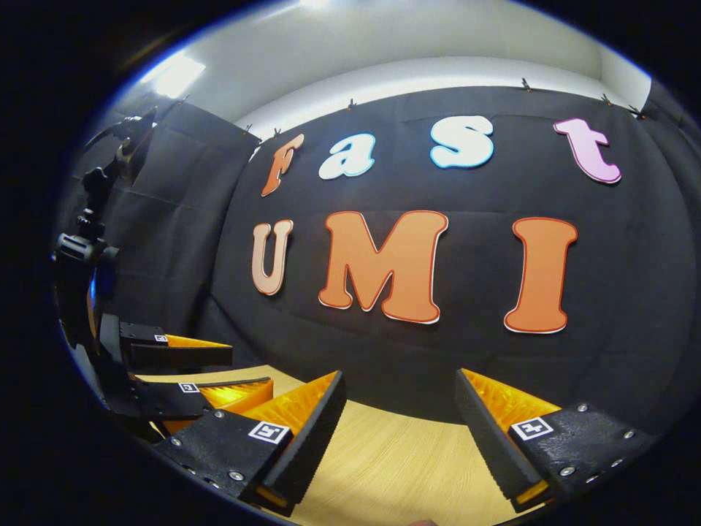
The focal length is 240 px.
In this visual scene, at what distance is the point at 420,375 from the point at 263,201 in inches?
37.14

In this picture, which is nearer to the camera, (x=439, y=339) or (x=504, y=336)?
(x=504, y=336)

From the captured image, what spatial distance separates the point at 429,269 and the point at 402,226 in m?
0.143

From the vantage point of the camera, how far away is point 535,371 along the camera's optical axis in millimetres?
352

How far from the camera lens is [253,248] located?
2.966ft

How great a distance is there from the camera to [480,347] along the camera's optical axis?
0.434 meters

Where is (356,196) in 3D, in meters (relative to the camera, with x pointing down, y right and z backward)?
(-0.222, 0.013, -0.673)

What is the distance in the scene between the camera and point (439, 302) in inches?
19.44

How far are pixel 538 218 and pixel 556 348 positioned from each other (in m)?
0.346

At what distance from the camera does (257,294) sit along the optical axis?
85.7 cm

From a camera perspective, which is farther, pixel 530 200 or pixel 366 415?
pixel 366 415

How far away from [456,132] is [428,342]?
26.19 inches

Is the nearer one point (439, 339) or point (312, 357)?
point (439, 339)

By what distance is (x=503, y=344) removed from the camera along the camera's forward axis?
15.98 inches

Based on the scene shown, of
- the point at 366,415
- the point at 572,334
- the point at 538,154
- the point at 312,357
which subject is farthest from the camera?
the point at 312,357

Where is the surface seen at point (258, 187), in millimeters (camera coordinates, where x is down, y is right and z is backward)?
(-401, -450, -1006)

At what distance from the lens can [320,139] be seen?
869mm

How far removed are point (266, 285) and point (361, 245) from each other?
41.9 centimetres

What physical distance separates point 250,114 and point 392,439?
2.262 metres

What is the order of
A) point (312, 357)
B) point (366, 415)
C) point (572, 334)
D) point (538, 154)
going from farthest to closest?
point (312, 357) → point (366, 415) → point (538, 154) → point (572, 334)

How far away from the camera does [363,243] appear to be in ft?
2.023

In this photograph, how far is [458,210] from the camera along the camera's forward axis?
1.641 feet

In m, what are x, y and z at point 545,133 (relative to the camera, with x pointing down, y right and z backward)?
(-0.427, 0.506, -0.378)
